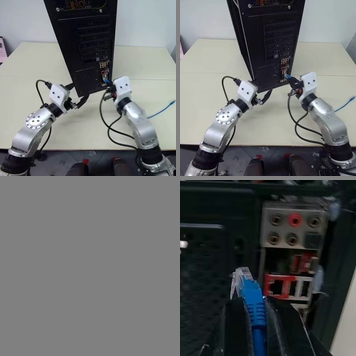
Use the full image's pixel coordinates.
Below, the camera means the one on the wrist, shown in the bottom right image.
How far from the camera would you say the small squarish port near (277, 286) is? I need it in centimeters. 18.4 cm.
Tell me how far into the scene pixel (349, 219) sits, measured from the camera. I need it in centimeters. 16.4 cm.
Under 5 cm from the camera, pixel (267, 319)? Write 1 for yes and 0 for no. 0
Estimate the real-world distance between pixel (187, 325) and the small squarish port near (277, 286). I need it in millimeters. 74 mm.
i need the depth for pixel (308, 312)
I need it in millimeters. 194 mm.
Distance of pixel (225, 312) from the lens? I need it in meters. 0.077 m.
